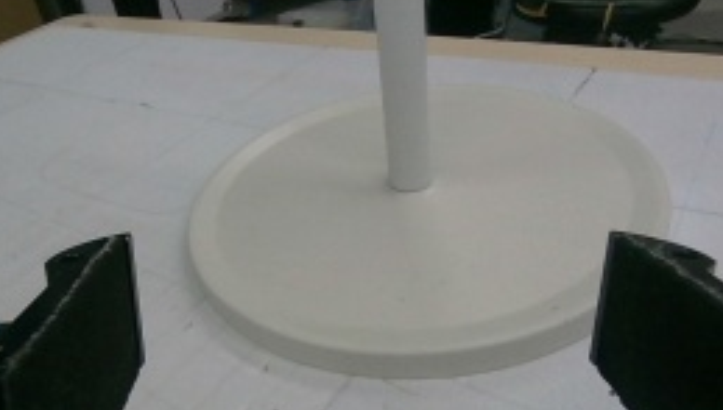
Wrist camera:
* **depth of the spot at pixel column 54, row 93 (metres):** 0.487
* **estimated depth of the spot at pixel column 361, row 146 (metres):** 0.316
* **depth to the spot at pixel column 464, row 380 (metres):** 0.189
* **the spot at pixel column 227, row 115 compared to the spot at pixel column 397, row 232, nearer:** spot at pixel column 397, row 232
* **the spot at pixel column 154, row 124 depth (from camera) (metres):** 0.398
